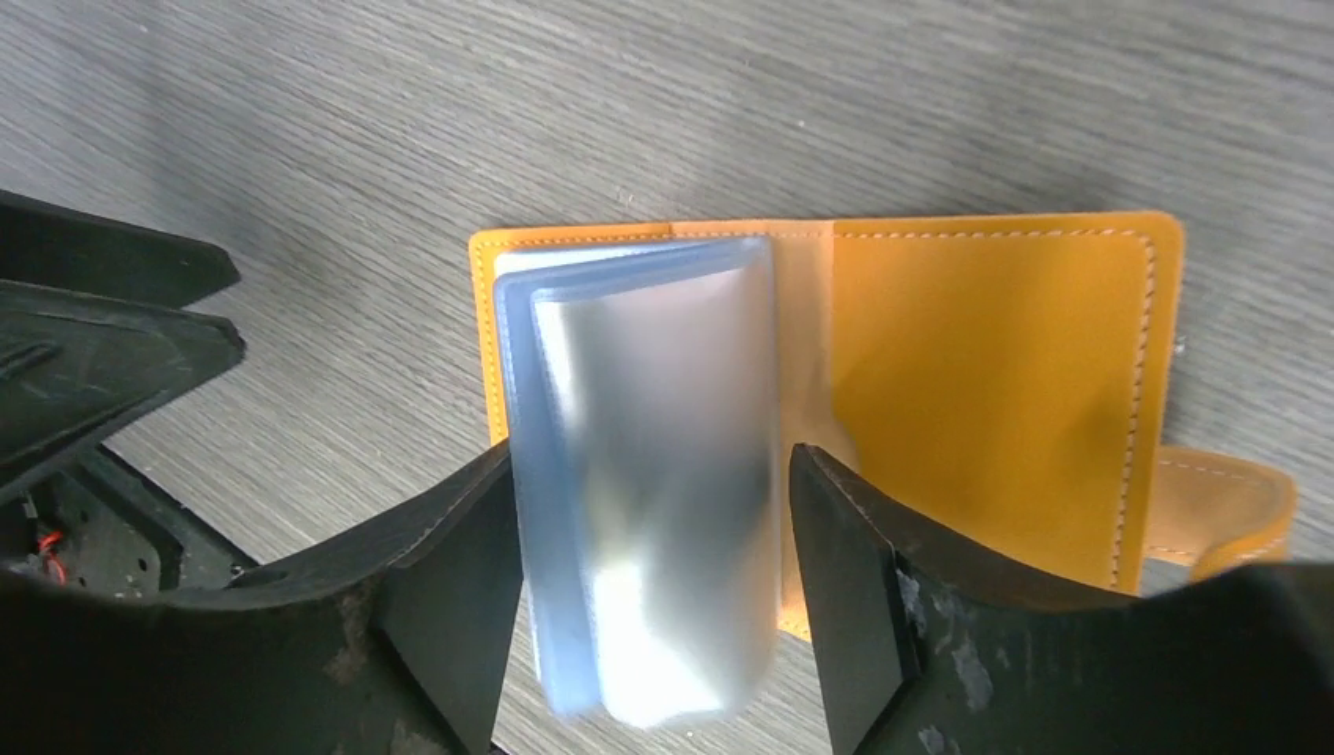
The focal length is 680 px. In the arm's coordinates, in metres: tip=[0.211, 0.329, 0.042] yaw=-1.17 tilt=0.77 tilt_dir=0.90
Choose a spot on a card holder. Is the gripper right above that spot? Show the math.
Card holder: pixel (636, 331)
Going straight down, the gripper lands at: (656, 457)
Gap right in the picture ≈ 0.007 m (measured in the arm's xy plane; from this camera angle, the point appears left of the landing spot)
Gap up in the picture ≈ 0.031 m
Picture right, in the arm's axes = (cos(yaw), sin(yaw)) = (cos(-1.17), sin(-1.17)) = (0.390, -0.921)
Picture up, in the arm's axes = (-sin(yaw), cos(yaw)) = (0.921, 0.390)
Move = gap right × picture right + gap up × picture up = 0.007 × (0.390, -0.921) + 0.031 × (0.921, 0.390) = (0.031, 0.006) m
New position = tip + move = (0.211, 0.329) + (0.031, 0.006) = (0.242, 0.335) m
Distance to move = √(0.031² + 0.006²) = 0.032 m
Lined up (within 0.02 m)? 0.032 ≥ 0.02, so no
